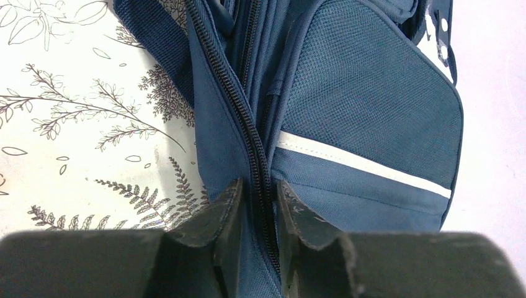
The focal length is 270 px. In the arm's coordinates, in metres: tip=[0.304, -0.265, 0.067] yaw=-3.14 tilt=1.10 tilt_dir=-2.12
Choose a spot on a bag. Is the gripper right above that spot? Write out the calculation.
Bag: at (322, 95)
Spot straight below the gripper: (203, 177)
Error right in the image: about 0.038 m
Error up in the image: about 0.054 m
Image right, in the arm's axes = (cos(yaw), sin(yaw)) = (cos(-3.14), sin(-3.14)) = (-1.000, -0.002)
Image up, in the arm's axes = (-sin(yaw), cos(yaw)) = (0.002, -1.000)
Move = error right * image right + error up * image up = 0.038 * (-1.000, -0.002) + 0.054 * (0.002, -1.000) = (-0.038, -0.054) m
Goal = tip + move = (0.304, -0.265) + (-0.038, -0.054) = (0.266, -0.319) m
Length of the move = sqrt((-0.038)^2 + (-0.054)^2) = 0.066 m
Lined up (within 0.02 m)? 0.066 >= 0.02, so no
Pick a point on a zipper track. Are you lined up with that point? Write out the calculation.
Zipper track: at (254, 146)
Spot straight below the gripper: (203, 177)
Error right in the image: about -0.017 m (measured parallel to the ground, though from here the point appears right of the landing spot)
Error up in the image: about 0.022 m
Image right, in the arm's axes = (cos(yaw), sin(yaw)) = (cos(-3.14), sin(-3.14)) = (-1.000, -0.002)
Image up, in the arm's axes = (-sin(yaw), cos(yaw)) = (0.002, -1.000)
Move = error right * image right + error up * image up = -0.017 * (-1.000, -0.002) + 0.022 * (0.002, -1.000) = (0.017, -0.022) m
Goal = tip + move = (0.304, -0.265) + (0.017, -0.022) = (0.321, -0.287) m
Length of the move = sqrt(0.017^2 + (-0.022)^2) = 0.028 m
Lined up (within 0.02 m)? 0.028 >= 0.02, so no
